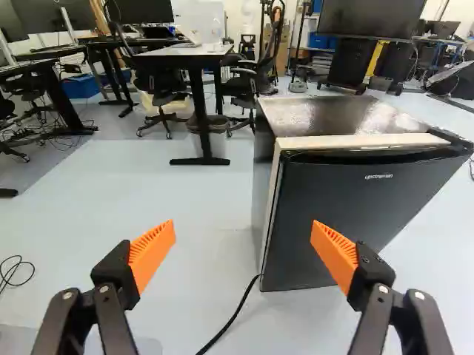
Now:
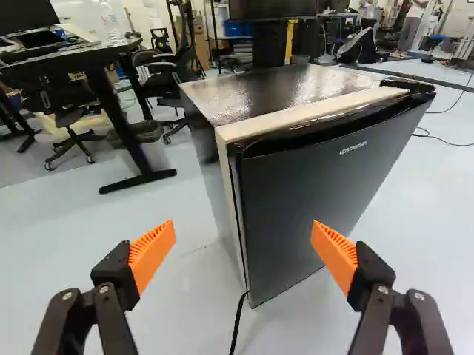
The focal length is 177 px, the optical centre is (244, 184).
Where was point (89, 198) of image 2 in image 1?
[160, 166]
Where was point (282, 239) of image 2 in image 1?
[304, 235]
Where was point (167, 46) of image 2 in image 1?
[251, 52]
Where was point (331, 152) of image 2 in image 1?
[359, 175]
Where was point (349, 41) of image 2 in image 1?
[445, 70]
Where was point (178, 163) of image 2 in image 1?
[233, 155]
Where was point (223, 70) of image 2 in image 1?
[296, 79]
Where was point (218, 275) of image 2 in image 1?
[241, 256]
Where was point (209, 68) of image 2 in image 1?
[283, 75]
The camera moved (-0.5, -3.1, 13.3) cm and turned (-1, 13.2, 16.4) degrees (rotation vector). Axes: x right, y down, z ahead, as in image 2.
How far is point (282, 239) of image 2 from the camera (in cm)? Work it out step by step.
In image 1: (304, 235)
Lens distortion: small
Without the rotation = (304, 235) rotated by (1, -13.2, -16.4) degrees = (272, 217)
Shift in y = 217 - 239 = -22 px
Pixels from centre = 217 - 184 = 33 px
Depth = (focal length * move down - pixels from centre * move ahead) / shift = (177 * (-3.1) - 33 * 13.3) / (-22) = (-548.7 - 438.9) / (-22) = -987.6 / (-22) = 44.9 cm
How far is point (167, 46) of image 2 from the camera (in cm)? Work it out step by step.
In image 1: (251, 52)
Lens distortion: small
Without the rotation = (251, 52) rotated by (1, -13.2, -16.4) degrees = (169, 51)
Shift in y = 51 - 46 = 5 px, too small to triangulate
Depth by eye: about 261.6 cm
